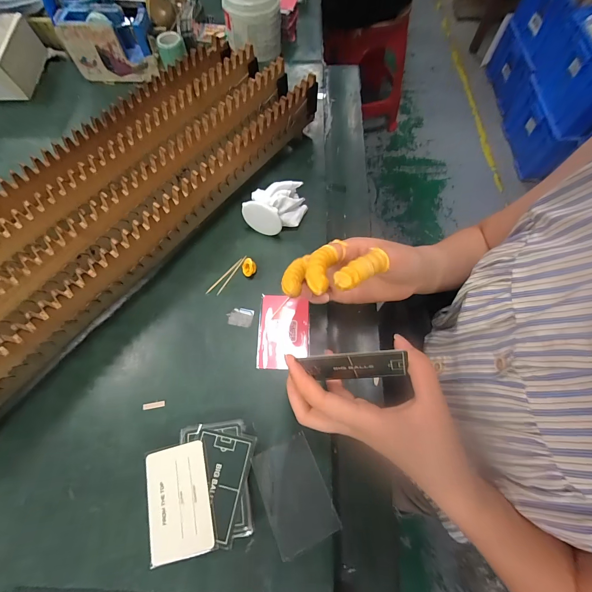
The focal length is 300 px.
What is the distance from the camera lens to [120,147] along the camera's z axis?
1.199 feet

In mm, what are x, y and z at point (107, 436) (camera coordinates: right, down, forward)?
(-189, 141, 305)

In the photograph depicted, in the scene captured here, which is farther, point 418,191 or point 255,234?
point 418,191

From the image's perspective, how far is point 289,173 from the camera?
42.6 centimetres

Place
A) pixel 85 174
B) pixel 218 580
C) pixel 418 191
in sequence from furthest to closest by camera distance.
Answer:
1. pixel 418 191
2. pixel 85 174
3. pixel 218 580

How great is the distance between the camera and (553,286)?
0.752ft

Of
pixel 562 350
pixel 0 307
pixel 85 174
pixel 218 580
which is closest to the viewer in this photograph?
pixel 562 350

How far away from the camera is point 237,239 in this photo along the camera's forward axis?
0.402 meters

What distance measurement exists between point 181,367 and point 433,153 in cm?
158.9

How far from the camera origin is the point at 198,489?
271 millimetres

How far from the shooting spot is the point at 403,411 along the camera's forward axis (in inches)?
8.79

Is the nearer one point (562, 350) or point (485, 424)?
point (562, 350)

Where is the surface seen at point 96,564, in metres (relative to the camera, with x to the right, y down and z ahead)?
(-0.172, 0.231, 0.262)

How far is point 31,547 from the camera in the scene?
0.269m

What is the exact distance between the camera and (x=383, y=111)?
1.373m

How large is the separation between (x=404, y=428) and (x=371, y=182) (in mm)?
1340

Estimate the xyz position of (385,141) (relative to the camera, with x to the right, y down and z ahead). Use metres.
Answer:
(0.447, -0.770, 1.516)

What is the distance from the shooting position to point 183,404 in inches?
12.42

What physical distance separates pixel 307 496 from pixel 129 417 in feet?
0.635

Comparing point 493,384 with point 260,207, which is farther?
point 260,207

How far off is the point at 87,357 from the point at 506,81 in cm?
209.0

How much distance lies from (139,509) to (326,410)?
203mm

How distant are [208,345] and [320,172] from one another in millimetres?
289
